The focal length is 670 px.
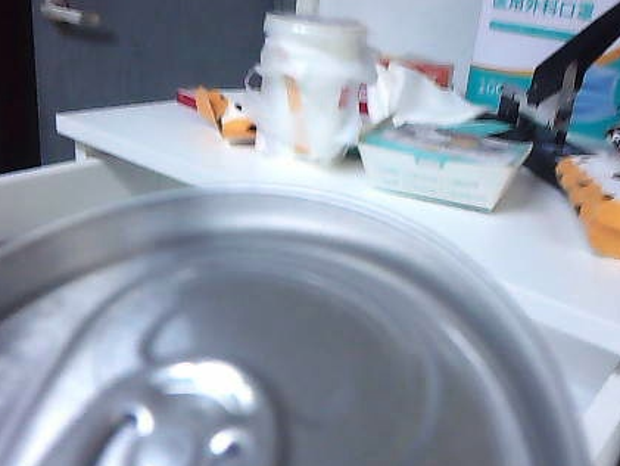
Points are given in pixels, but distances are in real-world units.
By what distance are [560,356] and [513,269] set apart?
0.06 meters

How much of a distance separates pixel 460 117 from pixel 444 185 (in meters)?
0.28

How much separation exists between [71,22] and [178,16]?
265 mm

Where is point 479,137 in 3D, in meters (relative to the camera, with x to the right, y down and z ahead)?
(0.159, -0.089, 0.617)

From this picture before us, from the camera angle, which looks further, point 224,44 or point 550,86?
point 224,44

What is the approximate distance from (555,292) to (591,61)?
325 millimetres

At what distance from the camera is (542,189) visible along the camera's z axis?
0.60 meters

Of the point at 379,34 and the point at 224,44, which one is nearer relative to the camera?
the point at 379,34

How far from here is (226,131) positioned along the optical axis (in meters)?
0.64

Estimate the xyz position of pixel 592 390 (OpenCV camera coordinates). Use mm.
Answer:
(172, 96, 402)

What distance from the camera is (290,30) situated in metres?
0.56

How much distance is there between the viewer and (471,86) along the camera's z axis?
90.6 centimetres

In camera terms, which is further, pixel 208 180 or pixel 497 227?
pixel 208 180

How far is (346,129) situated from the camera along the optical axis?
22.97 inches

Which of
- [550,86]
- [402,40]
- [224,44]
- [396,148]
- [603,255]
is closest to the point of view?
[603,255]

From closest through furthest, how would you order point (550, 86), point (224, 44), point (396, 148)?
point (396, 148), point (550, 86), point (224, 44)

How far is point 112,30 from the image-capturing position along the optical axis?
4.752ft

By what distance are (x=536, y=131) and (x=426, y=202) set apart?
0.23 meters

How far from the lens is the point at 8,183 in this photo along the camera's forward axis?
631 millimetres

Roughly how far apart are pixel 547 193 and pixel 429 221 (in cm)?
15.2

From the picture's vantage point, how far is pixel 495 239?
485mm

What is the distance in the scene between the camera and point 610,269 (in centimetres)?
45.2

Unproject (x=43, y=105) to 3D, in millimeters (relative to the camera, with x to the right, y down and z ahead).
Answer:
(-615, -295, 1594)
